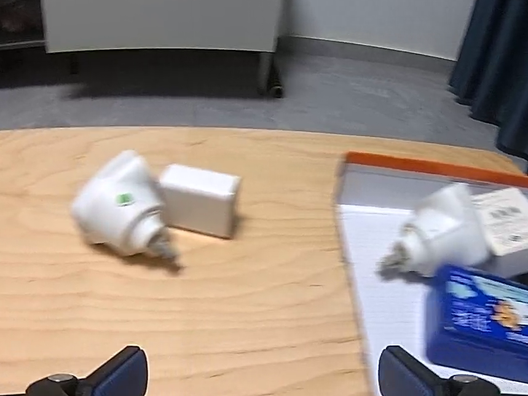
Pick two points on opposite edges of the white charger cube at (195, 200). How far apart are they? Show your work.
Physical size ≈ 4.5 cm
Opposite edges: (190, 230), (202, 168)
Size in pixels = √((202 - 190)² + (230 - 168)²) = 63 px
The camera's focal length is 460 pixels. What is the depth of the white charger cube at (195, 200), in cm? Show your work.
Distance from the camera = focal length × physical size / size in pixels = 460 × 4.5 / 63 = 32.9 cm
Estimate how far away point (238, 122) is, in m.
1.211
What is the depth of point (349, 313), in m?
0.290
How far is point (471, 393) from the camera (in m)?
0.092
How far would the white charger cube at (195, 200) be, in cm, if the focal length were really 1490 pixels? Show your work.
Distance from the camera = focal length × physical size / size in pixels = 1490 × 4.5 / 63 = 106.4 cm
